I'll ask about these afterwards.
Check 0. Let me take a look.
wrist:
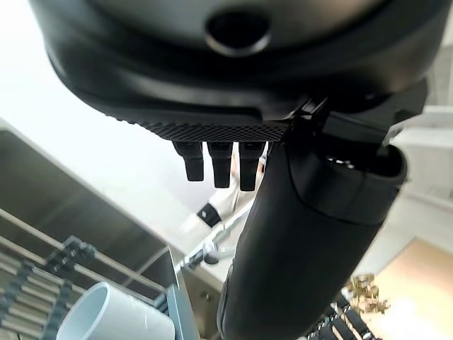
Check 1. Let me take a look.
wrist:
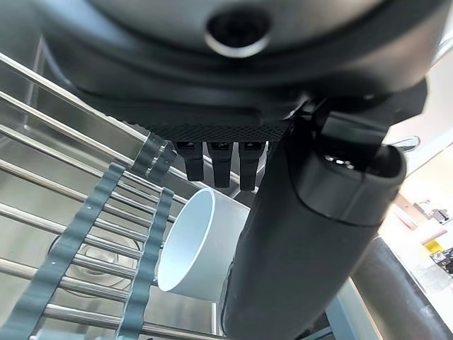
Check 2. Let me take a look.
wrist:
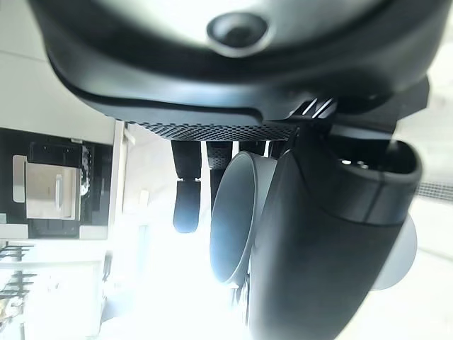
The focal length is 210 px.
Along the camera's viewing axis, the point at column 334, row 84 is five centimetres out.
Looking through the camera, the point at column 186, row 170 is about fifteen centimetres away.
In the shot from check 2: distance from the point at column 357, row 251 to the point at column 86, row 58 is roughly eight centimetres
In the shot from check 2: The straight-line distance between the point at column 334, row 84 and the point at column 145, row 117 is five centimetres.
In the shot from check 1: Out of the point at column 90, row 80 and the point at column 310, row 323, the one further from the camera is the point at column 310, row 323.
